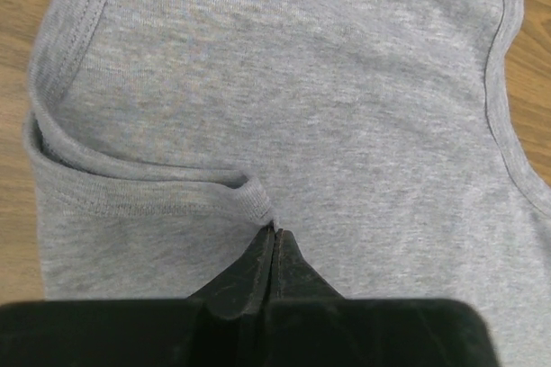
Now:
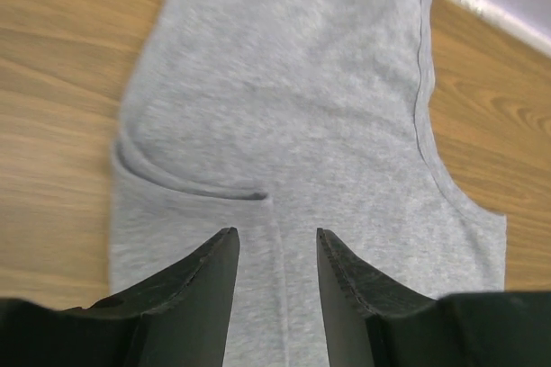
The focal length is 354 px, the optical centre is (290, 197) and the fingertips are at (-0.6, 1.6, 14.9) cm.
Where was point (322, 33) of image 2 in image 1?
out of view
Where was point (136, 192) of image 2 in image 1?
[62, 188]
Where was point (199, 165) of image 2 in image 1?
[171, 142]
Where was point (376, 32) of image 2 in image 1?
out of view
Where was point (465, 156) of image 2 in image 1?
[547, 127]
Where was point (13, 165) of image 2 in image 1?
out of view
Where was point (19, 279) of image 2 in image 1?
out of view
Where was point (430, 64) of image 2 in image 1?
out of view
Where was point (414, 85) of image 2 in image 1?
[492, 22]
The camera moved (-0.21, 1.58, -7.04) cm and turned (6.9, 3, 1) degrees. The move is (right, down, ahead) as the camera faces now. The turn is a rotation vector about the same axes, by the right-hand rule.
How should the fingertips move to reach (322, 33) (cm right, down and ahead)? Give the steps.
Same point in image 1: out of view, so can't triangulate
Depth: about 23.4 cm
Right of the camera = (x - centre x) * depth / focal length = (322 - 290) * 23.4 / 354 = 2.1 cm
Down from the camera = (y - centre y) * depth / focal length = (33 - 197) * 23.4 / 354 = -10.8 cm
From the fingertips = (right, down, depth) - fingertips = (2.1, -10.8, 23.4) - (-0.6, 1.6, 14.9) = (2.7, -12.4, 8.5) cm
Is that point where the fingertips would close? no
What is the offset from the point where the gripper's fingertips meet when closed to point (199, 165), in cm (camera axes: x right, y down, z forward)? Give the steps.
Same point in image 1: (171, 142)
Lens distortion: small
With the camera's turn undone = (171, 142) rotated by (-6.9, -3, -1) degrees = (151, 187)
Disparity in x = 151 - 199 = -48 px
Pixels from centre = 151 - 290 = -139 px
Depth = (focal length * move right - pixels from centre * move ahead) / disparity = (354 * (-0.21) - (-139) * (-7.04)) / (-48) = (-74.34 - 978.56) / (-48) = -1052.9 / (-48) = 21.9 cm
Right of the camera = (x - centre x) * depth / focal length = (199 - 290) * 21.9 / 354 = -5.6 cm
Down from the camera = (y - centre y) * depth / focal length = (165 - 197) * 21.9 / 354 = -2.0 cm
From the fingertips = (right, down, depth) - fingertips = (-5.6, -2.0, 21.9) - (-0.6, 1.6, 14.9) = (-5.0, -3.6, 7.0) cm
Is that point where the fingertips would close? no
